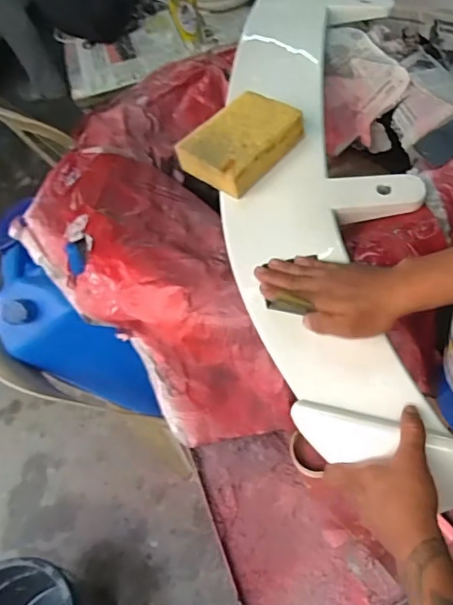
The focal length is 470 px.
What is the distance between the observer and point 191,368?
0.655 metres

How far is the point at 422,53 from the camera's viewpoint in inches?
29.64

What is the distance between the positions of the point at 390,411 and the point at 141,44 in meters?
1.289

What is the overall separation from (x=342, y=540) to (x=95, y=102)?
117.0 centimetres

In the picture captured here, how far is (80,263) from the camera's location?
28.89 inches

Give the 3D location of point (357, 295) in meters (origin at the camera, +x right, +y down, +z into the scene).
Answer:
(0.139, -0.008, 0.467)

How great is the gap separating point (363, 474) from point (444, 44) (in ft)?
5.032

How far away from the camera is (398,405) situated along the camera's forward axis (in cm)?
46.4

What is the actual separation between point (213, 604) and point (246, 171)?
1.138 meters

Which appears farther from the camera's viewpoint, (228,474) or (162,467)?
(162,467)

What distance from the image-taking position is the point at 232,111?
66.8cm

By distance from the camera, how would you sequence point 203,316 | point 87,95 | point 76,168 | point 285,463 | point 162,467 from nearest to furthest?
point 203,316, point 285,463, point 76,168, point 87,95, point 162,467

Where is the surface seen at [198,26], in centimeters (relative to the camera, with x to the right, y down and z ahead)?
(-5.1, -71.8, 127.6)

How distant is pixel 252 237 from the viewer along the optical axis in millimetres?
623

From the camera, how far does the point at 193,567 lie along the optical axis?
1.301 metres

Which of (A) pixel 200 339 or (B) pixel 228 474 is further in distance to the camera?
(B) pixel 228 474

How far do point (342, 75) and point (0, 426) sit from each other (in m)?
1.556

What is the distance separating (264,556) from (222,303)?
1.124 feet

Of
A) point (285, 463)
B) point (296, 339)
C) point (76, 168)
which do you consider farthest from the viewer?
point (76, 168)

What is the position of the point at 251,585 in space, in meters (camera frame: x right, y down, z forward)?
(0.042, 0.364, 0.619)

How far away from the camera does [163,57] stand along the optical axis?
134.5cm

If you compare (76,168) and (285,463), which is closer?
(285,463)

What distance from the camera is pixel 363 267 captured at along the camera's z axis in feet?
1.641
